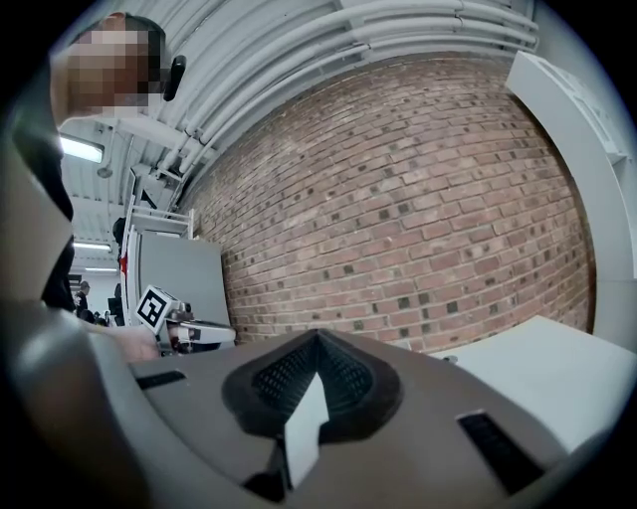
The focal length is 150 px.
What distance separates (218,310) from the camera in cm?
78.9

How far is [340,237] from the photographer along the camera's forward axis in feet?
2.08

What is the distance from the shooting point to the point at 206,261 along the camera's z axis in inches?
31.39

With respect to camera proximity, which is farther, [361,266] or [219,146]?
[219,146]

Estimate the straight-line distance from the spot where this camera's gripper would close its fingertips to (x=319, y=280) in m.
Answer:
0.56

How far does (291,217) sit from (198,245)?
24.18 inches

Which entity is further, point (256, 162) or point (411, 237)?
point (256, 162)

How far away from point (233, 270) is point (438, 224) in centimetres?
116.0

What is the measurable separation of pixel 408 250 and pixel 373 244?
0.446 ft

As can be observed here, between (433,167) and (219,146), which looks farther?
(219,146)

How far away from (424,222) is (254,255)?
34.52 inches

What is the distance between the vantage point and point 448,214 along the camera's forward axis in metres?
0.46

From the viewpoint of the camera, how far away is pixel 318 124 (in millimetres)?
722

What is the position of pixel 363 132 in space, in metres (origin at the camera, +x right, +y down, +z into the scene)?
(0.210, -0.617, 0.608)

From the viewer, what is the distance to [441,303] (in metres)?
0.46

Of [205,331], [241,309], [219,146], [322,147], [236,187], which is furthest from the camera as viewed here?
[219,146]

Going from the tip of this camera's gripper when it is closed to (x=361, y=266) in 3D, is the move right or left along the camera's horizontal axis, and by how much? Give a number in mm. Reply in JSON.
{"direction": "right", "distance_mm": 169}

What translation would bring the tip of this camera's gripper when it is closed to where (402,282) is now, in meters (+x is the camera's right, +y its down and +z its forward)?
(0.313, 0.048, 0.416)

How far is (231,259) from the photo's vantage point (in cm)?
94.9

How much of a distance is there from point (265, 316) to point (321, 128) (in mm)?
1132

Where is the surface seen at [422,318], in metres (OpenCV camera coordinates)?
(0.381, 0.237, 0.480)

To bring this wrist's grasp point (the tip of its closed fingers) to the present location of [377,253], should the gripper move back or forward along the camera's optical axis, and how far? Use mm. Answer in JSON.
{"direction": "forward", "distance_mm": 461}

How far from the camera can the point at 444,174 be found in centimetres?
46.2

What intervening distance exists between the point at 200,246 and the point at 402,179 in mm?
1140

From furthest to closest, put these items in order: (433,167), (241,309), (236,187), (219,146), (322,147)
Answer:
(219,146)
(236,187)
(241,309)
(322,147)
(433,167)

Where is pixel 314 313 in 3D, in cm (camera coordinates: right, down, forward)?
(-3.5, 26.7, 66.7)

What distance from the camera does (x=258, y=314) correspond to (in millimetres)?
815
